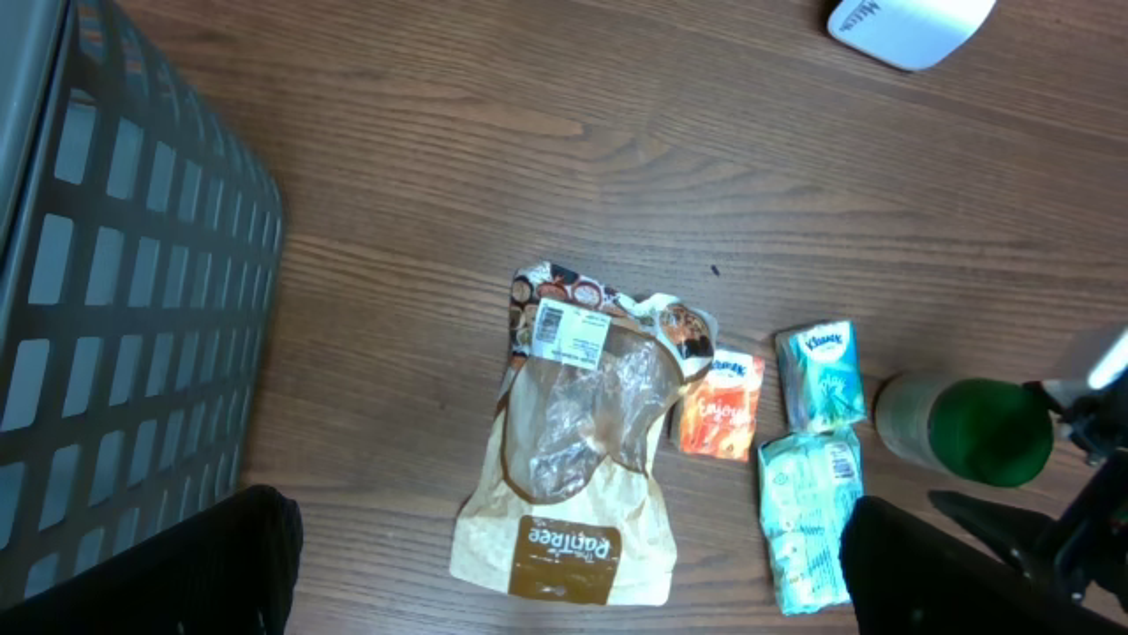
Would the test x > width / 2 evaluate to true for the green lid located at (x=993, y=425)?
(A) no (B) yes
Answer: B
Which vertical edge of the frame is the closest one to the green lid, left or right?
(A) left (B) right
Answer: B
